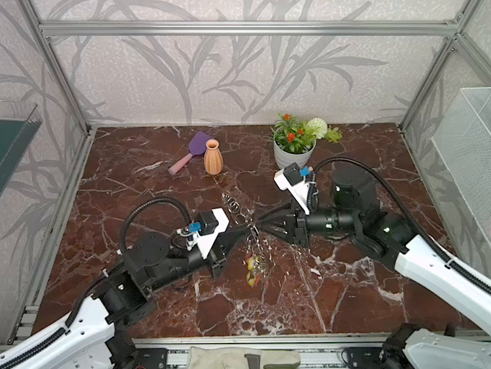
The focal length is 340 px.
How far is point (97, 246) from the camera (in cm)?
94.1
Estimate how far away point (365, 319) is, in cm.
81.8
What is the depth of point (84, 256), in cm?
92.0
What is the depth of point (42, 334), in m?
0.480
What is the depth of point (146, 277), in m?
0.535
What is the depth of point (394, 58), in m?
1.069
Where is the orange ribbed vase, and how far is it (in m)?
(213, 161), 1.034 m
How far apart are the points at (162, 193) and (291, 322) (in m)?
0.516
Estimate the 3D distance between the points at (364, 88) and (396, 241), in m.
0.752
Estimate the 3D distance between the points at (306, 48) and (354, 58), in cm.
16.1
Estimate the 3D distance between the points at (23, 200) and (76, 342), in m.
0.579
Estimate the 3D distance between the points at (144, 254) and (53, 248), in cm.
58.6
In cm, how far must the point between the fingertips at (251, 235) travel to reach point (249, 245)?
2.8
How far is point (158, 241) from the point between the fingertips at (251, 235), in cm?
19.2
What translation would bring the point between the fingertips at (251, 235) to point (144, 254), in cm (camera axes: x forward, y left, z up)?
-12.7, 17.3, 0.0
